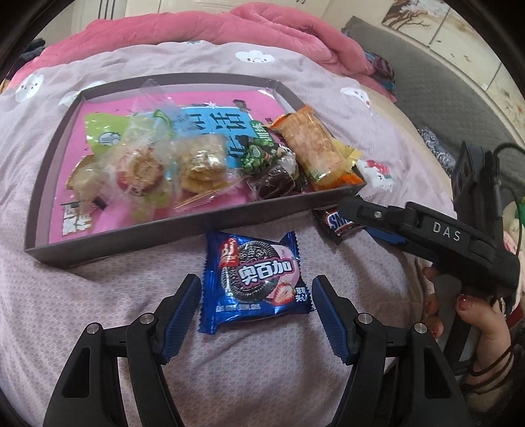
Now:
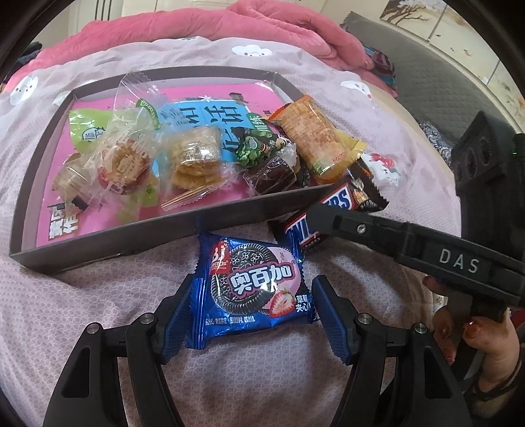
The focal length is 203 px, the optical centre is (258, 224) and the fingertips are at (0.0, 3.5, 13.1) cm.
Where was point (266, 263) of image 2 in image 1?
[269, 258]
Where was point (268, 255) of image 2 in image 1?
[271, 251]
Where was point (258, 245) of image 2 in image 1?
[262, 242]
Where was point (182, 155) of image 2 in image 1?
[192, 162]
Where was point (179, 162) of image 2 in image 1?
[189, 167]
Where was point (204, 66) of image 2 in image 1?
[209, 73]
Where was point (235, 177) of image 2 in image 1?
[239, 182]
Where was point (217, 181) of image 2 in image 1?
[223, 186]
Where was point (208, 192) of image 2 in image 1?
[215, 196]
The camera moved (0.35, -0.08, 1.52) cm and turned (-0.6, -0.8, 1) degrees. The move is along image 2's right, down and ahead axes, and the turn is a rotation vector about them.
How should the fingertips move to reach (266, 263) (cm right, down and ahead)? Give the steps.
In image 1: (269, 258)
Lens distortion: small
Without the rotation = (269, 258) rotated by (0.6, 0.8, -1) degrees = (272, 256)
Shift in y = 256 - 263 = -7 px, too small to triangulate
Depth ≈ 10.8 cm
Right of the camera = (x - centre x) · depth / focal length = (266 - 258) · 10.8 / 203 = 0.4 cm
Down from the camera = (y - centre y) · depth / focal length = (263 - 224) · 10.8 / 203 = 2.1 cm
Offset = (right, down, depth) - fingertips = (0.4, 2.1, 10.8) - (0.0, 3.5, 13.1) = (0.4, -1.4, -2.3) cm
If I closed now, would that point be between the fingertips? no
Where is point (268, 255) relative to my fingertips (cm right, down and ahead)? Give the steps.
In image 1: (271, 251)
Lens distortion: small
Without the rotation = (271, 251) rotated by (0.6, 0.8, -1) degrees = (274, 249)
Shift in x = 274 - 268 = 6 px, too small to triangulate
Depth ≈ 11.1 cm
Right of the camera = (x - centre x) · depth / focal length = (268 - 258) · 11.1 / 203 = 0.5 cm
Down from the camera = (y - centre y) · depth / focal length = (255 - 224) · 11.1 / 203 = 1.7 cm
Offset = (right, down, depth) - fingertips = (0.5, 1.7, 11.1) - (0.0, 3.5, 13.1) = (0.5, -1.8, -2.0) cm
If I closed now, would that point be between the fingertips? no
